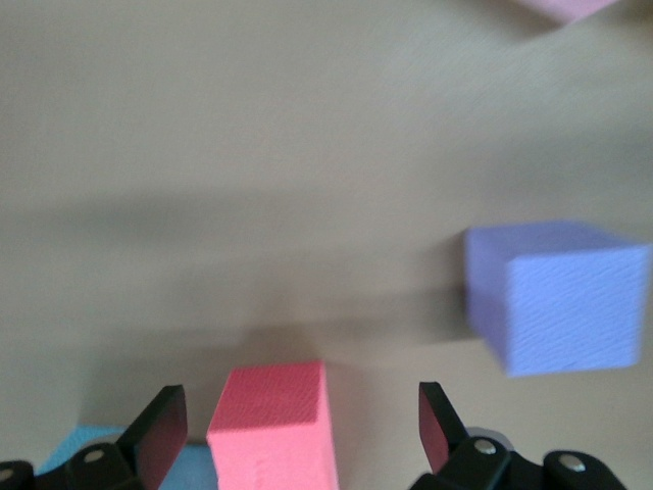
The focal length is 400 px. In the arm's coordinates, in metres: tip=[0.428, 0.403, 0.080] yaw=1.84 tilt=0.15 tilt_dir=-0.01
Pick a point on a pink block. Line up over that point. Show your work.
Pink block: pixel (270, 441)
Going straight down, the gripper lands at: (315, 308)
Offset right in the image ≈ -0.021 m
Offset up in the image ≈ -0.054 m
Image right, in the arm's axes = (cos(yaw), sin(yaw)) = (cos(1.84), sin(1.84)) = (-0.266, 0.964)
Image up, in the arm's axes = (-sin(yaw), cos(yaw)) = (-0.964, -0.266)
Move = offset right × image right + offset up × image up = -0.021 × (-0.266, 0.964) + (-0.054) × (-0.964, -0.266) = (0.058, -0.006) m
Target = tip + move = (0.428, 0.403) + (0.058, -0.006) = (0.486, 0.397) m
Distance to move = √(0.058² + (-0.006)²) = 0.058 m
Already lined up (within 0.02 m)? 0.058 ≥ 0.02, so no
